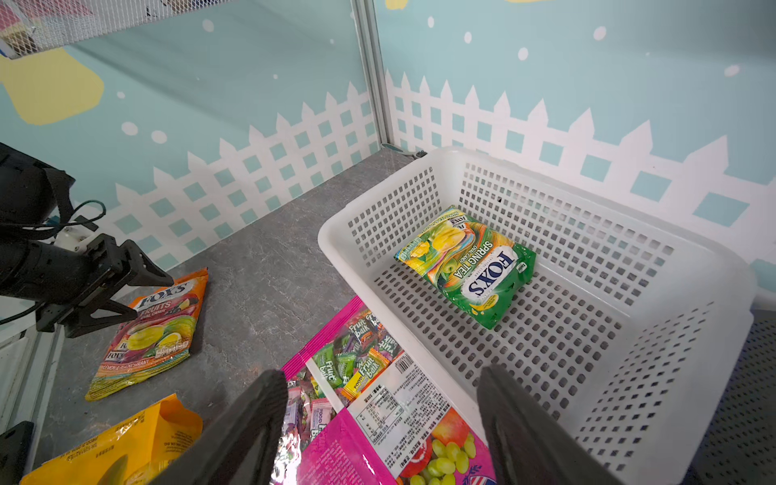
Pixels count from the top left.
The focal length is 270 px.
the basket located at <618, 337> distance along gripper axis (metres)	0.163
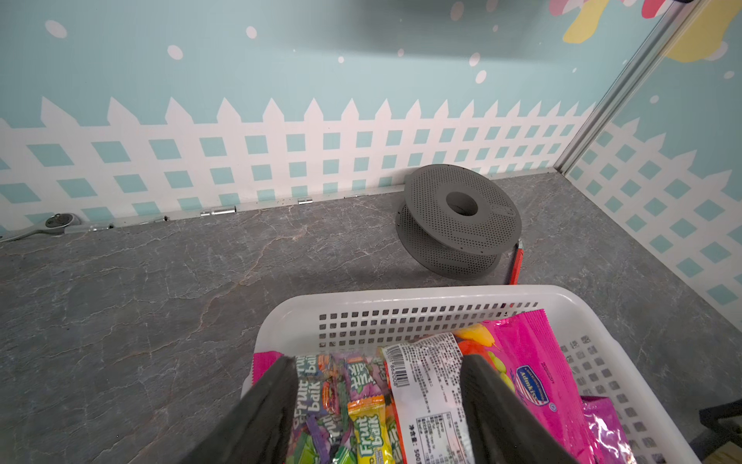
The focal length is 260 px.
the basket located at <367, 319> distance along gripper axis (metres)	0.131
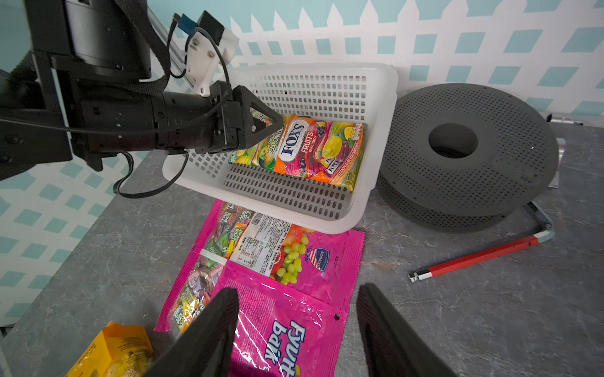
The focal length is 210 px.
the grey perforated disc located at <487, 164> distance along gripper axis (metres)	0.179
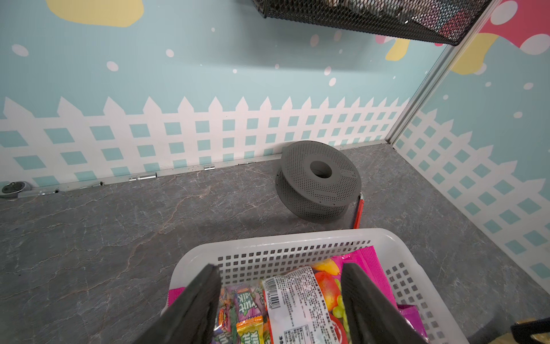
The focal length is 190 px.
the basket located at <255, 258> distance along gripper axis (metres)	0.128
